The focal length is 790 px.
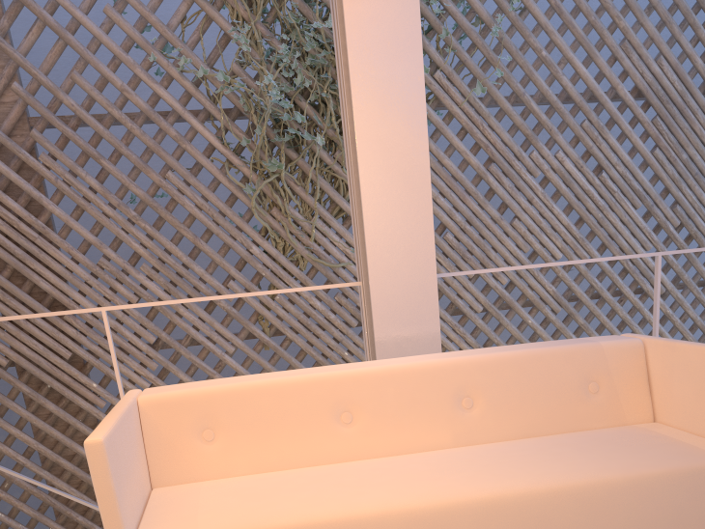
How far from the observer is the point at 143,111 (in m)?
3.27

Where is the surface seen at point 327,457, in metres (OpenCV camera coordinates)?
(-0.05, 0.32, 1.39)

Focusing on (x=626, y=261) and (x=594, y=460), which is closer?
(x=594, y=460)

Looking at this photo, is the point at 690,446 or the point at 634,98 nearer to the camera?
the point at 690,446

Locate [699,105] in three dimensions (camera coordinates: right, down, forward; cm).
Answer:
(148, -63, 385)

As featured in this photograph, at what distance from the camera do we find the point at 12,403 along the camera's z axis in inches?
122

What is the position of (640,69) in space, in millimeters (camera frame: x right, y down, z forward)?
(1184, -738, 3770)

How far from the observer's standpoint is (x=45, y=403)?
10.2 ft

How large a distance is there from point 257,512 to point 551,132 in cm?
286

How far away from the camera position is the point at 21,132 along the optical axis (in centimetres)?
325

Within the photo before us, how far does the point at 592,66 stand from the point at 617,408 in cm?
388

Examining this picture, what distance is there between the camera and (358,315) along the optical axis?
3435 mm

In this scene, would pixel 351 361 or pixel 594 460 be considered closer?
pixel 594 460

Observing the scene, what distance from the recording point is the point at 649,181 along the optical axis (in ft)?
12.7

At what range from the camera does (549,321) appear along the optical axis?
146 inches

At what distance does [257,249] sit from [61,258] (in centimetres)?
71

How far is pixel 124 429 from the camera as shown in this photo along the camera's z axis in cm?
120

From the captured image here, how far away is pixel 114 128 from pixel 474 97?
2009 millimetres

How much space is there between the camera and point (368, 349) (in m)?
1.92

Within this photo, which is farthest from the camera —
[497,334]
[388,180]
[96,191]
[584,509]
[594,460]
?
[497,334]

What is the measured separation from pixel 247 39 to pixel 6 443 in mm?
1709

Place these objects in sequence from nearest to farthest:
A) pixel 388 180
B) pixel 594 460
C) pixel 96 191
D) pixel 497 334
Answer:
pixel 594 460, pixel 388 180, pixel 96 191, pixel 497 334

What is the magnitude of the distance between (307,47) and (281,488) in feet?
7.88
